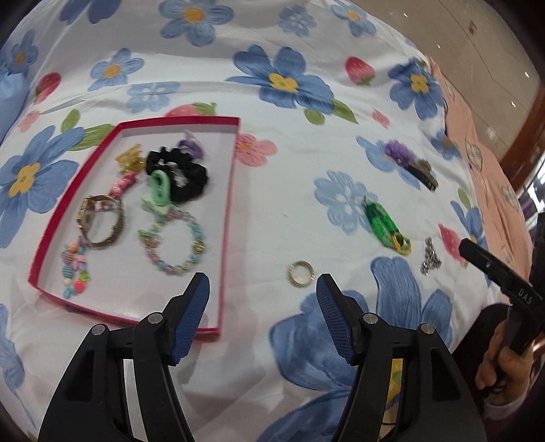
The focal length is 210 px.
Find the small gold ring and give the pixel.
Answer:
[300, 274]

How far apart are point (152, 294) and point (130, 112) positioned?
355mm

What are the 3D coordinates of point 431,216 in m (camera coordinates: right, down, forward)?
(0.309, -0.013, 0.294)

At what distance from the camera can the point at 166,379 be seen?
0.148 feet

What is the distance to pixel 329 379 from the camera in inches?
4.98

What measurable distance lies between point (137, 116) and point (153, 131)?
0.285 ft

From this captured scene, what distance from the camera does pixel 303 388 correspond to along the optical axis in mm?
121

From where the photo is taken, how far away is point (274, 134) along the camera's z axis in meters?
0.318

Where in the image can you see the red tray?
(225,203)

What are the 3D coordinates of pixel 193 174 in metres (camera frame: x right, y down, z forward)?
(-0.076, -0.054, 0.218)

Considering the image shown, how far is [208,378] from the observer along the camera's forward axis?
0.114 m

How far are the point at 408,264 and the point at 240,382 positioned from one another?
0.232 meters

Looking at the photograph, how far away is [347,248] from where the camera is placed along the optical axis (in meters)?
0.219

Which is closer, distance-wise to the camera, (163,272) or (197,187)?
(163,272)

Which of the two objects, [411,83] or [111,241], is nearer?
[111,241]

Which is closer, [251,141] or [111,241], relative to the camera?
[111,241]

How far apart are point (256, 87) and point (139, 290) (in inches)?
16.62

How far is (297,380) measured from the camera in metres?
0.124

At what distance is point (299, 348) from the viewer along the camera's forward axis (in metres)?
0.125
